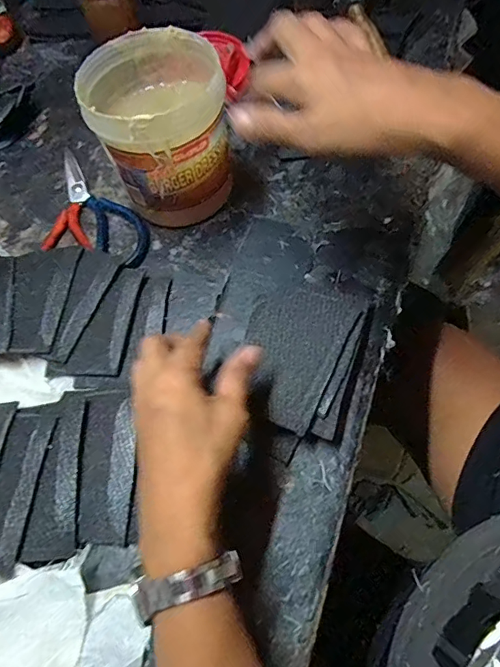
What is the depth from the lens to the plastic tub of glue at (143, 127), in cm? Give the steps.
Opposite edges: (157, 28), (157, 226)
Physical span parallel to the image plane: about 18.3 cm
Span in the image = 226 - 28 = 198 px
Focal length: about 470 px
Distance from the camera = focal length * physical span / span in the image = 470 * 18.3 / 198 = 43.4 cm
